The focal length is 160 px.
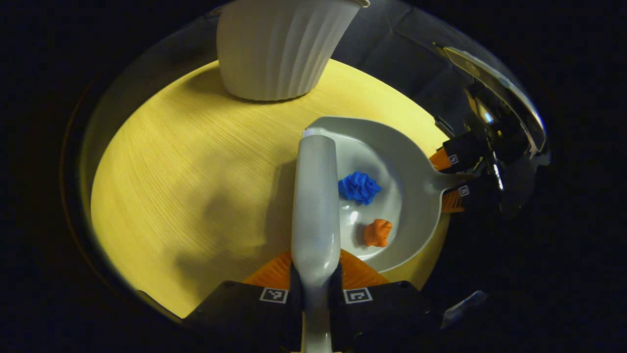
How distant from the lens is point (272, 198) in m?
0.186

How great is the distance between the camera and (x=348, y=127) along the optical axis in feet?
0.586

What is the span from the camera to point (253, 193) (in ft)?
0.602

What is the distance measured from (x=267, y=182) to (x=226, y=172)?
5.8cm

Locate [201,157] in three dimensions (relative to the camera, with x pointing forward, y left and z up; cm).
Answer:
(18.2, 16.1, 3.6)

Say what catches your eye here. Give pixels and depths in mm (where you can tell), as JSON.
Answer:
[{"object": "white garbage bin", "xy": [279, 48]}, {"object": "yellow wood-grain table", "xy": [196, 186], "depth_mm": 170}, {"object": "broom", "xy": [316, 196], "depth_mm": 122}]

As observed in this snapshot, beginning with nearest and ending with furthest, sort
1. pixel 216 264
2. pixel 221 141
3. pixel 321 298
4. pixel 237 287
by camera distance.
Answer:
1. pixel 237 287
2. pixel 321 298
3. pixel 216 264
4. pixel 221 141

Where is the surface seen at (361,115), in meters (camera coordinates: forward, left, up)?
(0.256, -0.089, 0.133)

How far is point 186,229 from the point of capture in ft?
0.485

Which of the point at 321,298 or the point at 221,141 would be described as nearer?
the point at 321,298

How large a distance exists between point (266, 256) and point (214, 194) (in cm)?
10.9

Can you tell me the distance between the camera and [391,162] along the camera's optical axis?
197 mm

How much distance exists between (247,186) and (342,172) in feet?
0.388

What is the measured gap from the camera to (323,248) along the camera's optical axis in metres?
0.103

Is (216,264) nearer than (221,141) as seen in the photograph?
Yes

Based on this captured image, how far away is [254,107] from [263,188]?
0.514ft

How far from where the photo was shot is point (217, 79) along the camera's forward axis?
235mm

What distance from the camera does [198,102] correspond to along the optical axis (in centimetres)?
20.9
